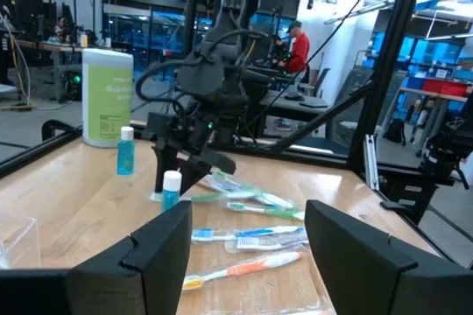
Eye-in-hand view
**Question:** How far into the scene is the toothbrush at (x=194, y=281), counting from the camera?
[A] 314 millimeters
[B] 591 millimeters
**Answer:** [A]

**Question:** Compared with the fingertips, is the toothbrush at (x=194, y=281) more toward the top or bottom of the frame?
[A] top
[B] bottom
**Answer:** [B]

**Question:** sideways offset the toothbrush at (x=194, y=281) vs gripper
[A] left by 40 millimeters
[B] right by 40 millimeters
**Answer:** [A]

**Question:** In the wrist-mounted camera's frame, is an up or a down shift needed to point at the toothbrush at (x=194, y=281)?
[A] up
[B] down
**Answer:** [B]

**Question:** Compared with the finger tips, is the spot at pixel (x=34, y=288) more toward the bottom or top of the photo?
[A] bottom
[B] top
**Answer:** [A]

